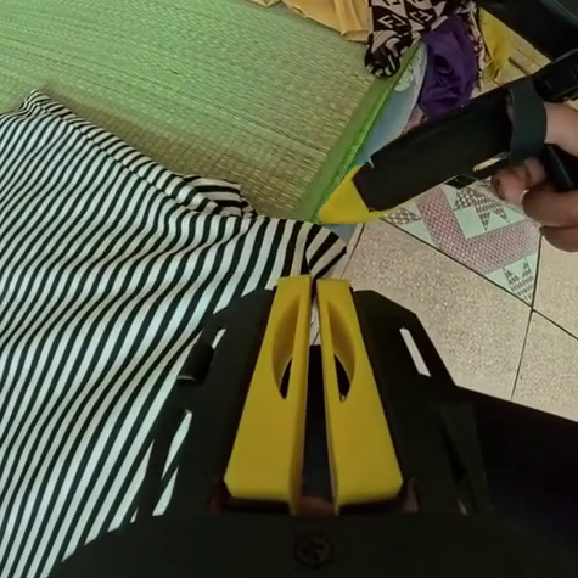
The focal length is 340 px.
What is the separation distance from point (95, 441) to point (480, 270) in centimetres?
112.5

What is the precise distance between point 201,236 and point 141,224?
53 mm

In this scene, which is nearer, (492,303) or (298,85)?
(298,85)

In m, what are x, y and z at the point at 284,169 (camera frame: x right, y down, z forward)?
(-0.005, -0.110, 0.305)

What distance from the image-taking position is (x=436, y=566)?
4.1cm

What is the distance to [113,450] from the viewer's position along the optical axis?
0.22 m

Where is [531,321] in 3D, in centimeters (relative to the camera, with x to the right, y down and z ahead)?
(84.3, 11.4, 100.7)

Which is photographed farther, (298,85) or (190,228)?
(298,85)

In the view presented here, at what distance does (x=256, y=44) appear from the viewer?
1.156ft

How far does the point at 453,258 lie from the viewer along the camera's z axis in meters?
1.02

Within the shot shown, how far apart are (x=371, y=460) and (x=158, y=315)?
0.21 meters

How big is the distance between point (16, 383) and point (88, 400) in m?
0.07

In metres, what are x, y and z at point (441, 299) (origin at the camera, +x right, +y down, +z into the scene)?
(0.466, 0.033, 0.984)

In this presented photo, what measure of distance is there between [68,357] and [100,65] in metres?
0.33

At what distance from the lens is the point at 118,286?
0.807ft

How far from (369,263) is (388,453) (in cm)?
95.3

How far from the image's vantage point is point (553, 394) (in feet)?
3.15

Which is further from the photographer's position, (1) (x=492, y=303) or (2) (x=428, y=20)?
(1) (x=492, y=303)

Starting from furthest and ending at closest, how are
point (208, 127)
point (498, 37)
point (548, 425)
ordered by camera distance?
point (498, 37)
point (208, 127)
point (548, 425)

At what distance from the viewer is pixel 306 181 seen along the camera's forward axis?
30.2cm

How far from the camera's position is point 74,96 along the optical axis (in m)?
0.30

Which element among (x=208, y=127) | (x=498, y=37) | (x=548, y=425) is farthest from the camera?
(x=498, y=37)

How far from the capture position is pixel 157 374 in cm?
23.3
